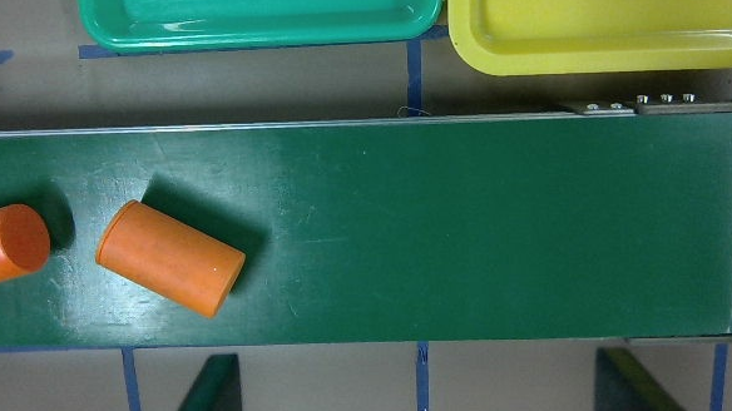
How far ahead of the fingertips, in the direction they point, is the orange plastic cylinder located at 147,247?
A. 7.9 inches B. 13.4 inches
A.

Tell me the sideways offset of the orange plastic cylinder located at 147,247 relative to the end effector.
A. right 6.0 inches B. left 6.0 inches
B.

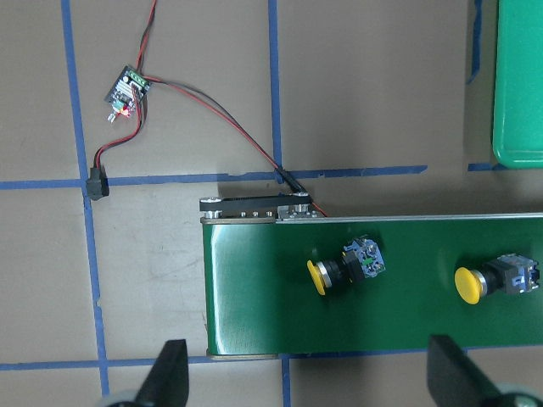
How far ahead of the fingertips, in the direction they point, is the yellow button located at 468,284?
A. 4.9 inches B. 10.1 inches
B.

Tell me the sideways offset of the yellow button located at 468,284 relative to the end effector.
A. right 7.6 inches B. left 7.6 inches
A.

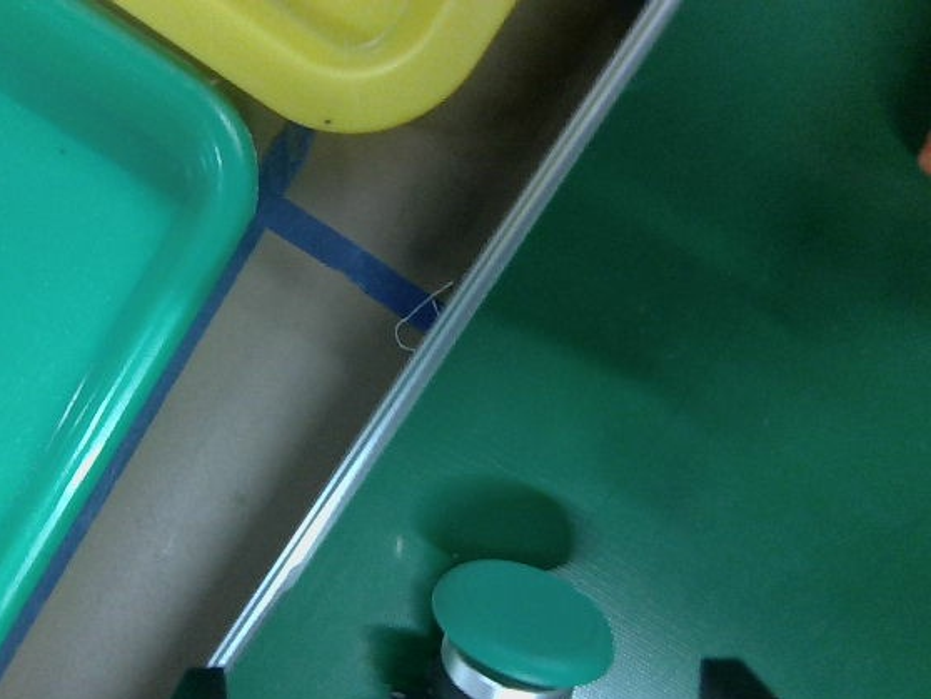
How far ahead of the fingertips, in the direction they point, is the green button?
A. 0.5 inches B. 1.0 inches
A.

Tell me the sideways offset of the green button relative to the end effector. (in inches)
right 0.5 inches

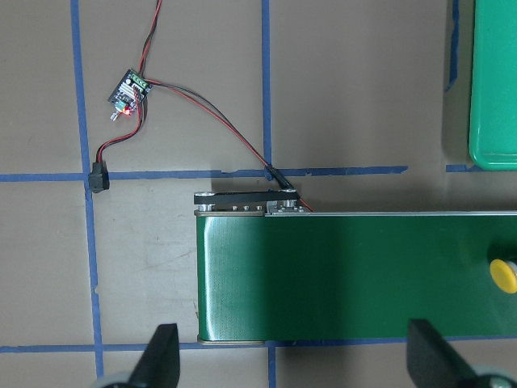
How far ahead of the fingertips, in the direction they point, is the yellow button?
A. 19.6 inches B. 10.0 inches C. 38.3 inches
B.

Tell me the sideways offset of the yellow button relative to the end effector.
A. right 10.1 inches B. left 10.1 inches
A.

